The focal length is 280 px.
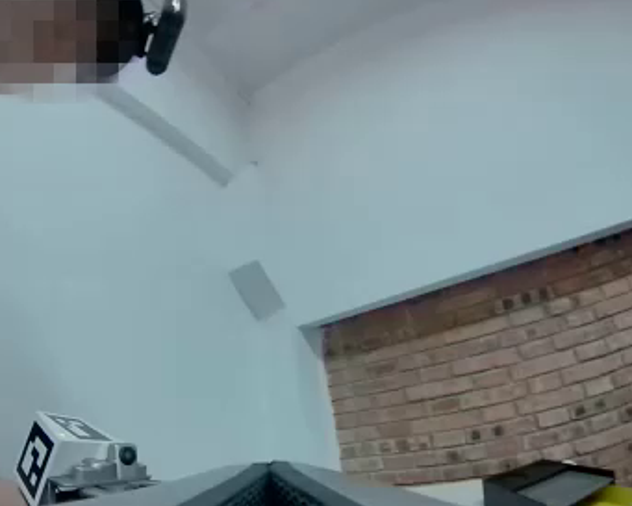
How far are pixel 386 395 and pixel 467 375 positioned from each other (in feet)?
1.00

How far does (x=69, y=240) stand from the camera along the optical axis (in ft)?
1.81

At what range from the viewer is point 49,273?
1.547 feet

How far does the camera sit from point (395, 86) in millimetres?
1363

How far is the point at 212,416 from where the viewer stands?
2.216ft

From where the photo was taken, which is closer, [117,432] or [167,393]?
[117,432]

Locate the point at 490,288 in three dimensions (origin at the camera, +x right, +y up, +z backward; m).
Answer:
(0.638, -0.099, -0.963)

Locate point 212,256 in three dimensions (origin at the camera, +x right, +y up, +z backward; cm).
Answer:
(-38.3, -0.3, -101.0)

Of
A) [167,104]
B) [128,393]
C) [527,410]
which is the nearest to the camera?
[128,393]

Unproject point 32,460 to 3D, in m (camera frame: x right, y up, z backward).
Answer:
(-0.232, -0.153, -0.115)

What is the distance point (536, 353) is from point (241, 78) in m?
2.17

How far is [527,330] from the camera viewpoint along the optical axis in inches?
33.31

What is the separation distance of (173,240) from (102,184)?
281mm

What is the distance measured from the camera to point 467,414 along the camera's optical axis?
2.648 feet

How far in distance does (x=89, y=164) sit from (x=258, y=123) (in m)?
1.18

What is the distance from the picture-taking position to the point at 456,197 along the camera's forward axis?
1.01 meters

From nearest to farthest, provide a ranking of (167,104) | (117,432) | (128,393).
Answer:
(117,432) → (128,393) → (167,104)

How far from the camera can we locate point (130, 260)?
69.2 cm

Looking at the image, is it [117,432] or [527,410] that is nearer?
[117,432]

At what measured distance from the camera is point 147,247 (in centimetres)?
76.4

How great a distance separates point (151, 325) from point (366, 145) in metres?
1.13

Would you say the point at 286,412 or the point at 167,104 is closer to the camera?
the point at 286,412

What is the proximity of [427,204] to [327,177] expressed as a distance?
1.520 feet
